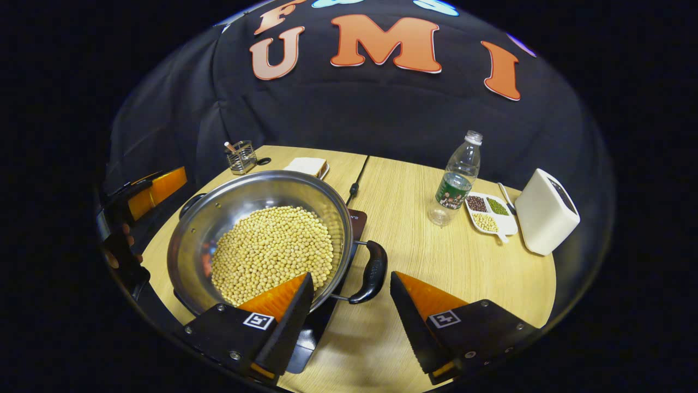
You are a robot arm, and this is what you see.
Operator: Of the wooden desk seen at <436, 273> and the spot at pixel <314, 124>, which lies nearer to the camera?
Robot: the wooden desk seen at <436, 273>
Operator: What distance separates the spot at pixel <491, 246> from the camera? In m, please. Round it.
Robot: 0.28 meters
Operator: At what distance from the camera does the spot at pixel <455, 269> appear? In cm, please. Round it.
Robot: 25 centimeters
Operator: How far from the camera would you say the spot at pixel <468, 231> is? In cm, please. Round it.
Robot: 31 centimeters
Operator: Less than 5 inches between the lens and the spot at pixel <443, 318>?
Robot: yes
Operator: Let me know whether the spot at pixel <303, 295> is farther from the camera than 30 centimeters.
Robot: no
